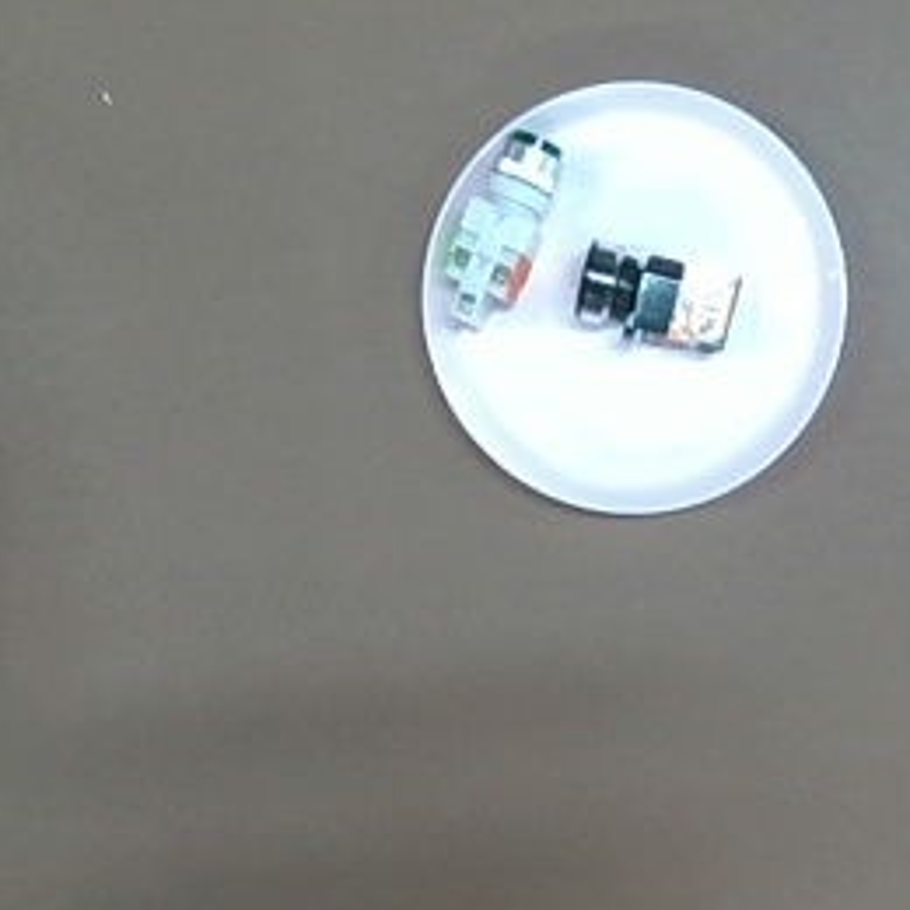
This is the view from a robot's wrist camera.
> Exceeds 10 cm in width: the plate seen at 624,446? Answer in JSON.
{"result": true}
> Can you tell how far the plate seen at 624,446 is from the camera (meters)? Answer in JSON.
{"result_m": 0.612}
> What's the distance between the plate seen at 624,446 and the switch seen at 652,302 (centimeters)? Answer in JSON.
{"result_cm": 6.7}
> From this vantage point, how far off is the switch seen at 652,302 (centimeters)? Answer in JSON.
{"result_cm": 57.9}
